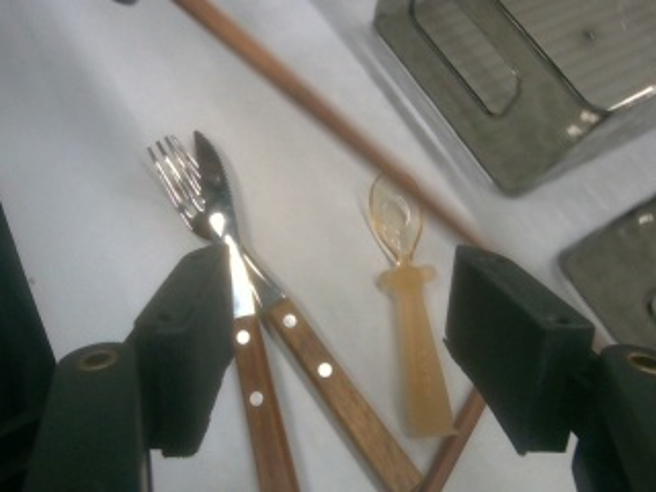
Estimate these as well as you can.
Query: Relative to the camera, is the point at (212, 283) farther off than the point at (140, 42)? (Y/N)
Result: N
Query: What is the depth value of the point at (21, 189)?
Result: 0.222 m
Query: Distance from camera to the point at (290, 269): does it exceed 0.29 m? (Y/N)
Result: N
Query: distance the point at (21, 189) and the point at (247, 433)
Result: 0.170 m
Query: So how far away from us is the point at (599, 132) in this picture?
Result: 0.205 m
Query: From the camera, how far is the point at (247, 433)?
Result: 0.194 m
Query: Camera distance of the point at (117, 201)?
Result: 0.226 m
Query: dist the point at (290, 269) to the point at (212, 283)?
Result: 0.141 m
